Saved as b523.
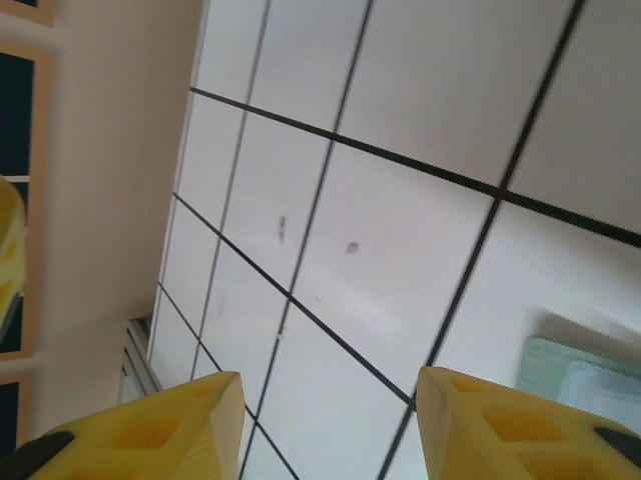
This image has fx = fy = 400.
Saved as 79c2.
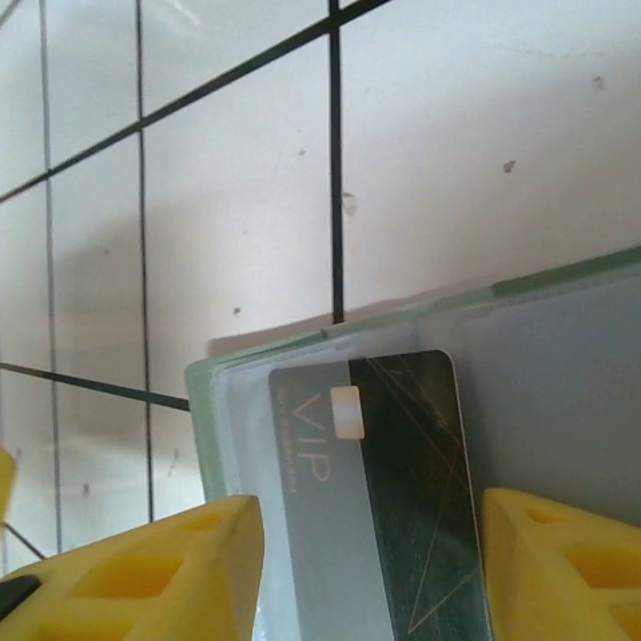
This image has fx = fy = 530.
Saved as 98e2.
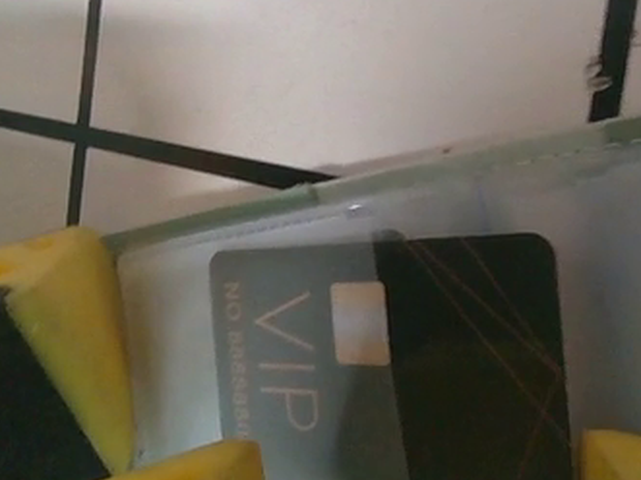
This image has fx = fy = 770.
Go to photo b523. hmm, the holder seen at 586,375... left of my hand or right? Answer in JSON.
{"estimate": "right"}

